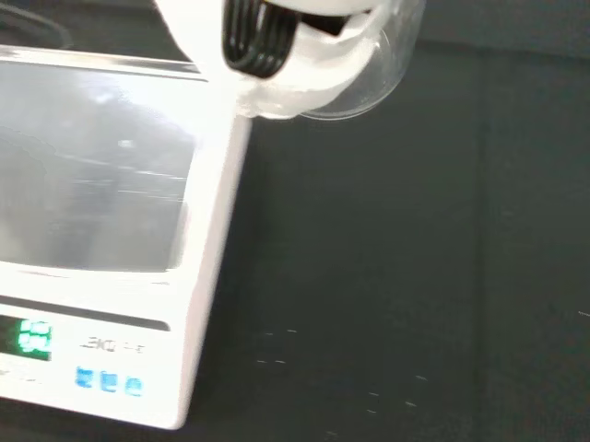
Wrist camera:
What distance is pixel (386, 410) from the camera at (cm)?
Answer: 36.6 cm.
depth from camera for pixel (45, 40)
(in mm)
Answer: 502 mm.
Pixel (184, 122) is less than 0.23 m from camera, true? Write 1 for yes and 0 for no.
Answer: 0
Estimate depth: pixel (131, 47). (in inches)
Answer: 19.4 in.
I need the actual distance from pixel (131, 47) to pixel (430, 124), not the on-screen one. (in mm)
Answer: 265 mm.
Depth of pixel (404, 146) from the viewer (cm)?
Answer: 44.4 cm.
